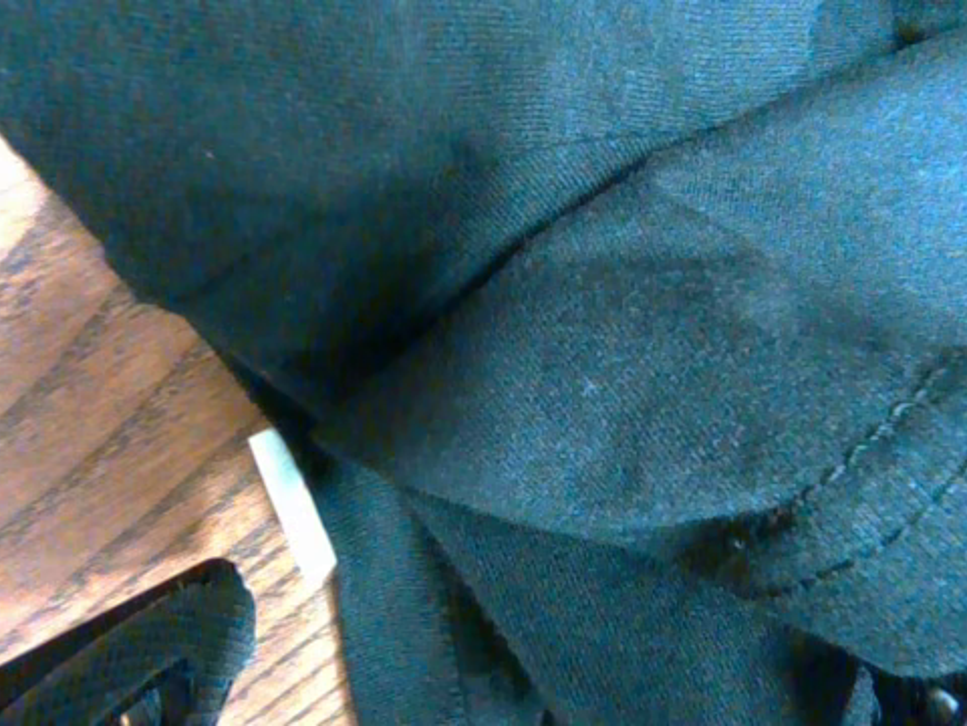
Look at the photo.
| range to the fabric at (714, 394) from gripper tips | 4.5 centimeters |
